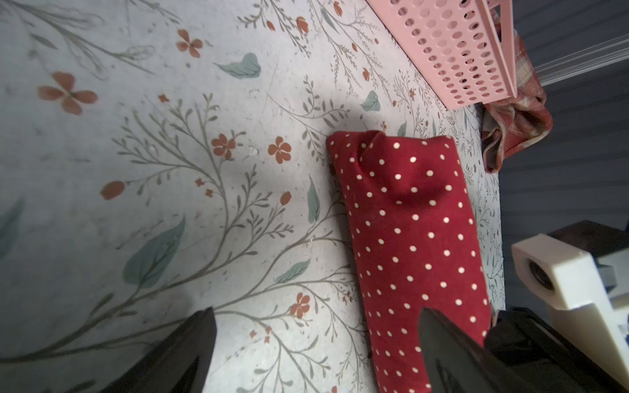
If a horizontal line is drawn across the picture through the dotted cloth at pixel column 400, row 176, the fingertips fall below it.
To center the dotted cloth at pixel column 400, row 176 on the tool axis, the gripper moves 0.054 m right and 0.037 m up.
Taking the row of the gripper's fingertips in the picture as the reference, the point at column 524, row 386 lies below it.
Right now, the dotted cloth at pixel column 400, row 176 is 0.091 m from the gripper tips.
